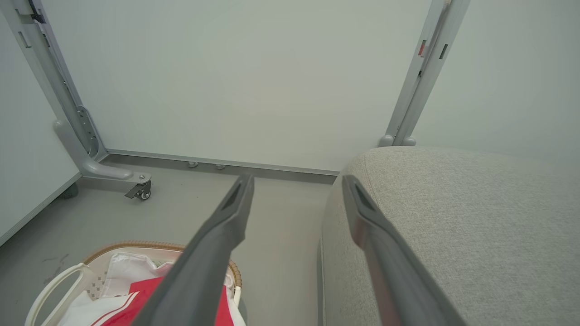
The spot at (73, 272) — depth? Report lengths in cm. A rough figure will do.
36

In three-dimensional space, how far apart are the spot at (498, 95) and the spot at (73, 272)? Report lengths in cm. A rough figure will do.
104

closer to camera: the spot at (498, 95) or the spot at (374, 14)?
spot at (374, 14)

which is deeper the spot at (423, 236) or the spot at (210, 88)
spot at (210, 88)

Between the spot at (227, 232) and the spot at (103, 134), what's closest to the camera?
spot at (227, 232)

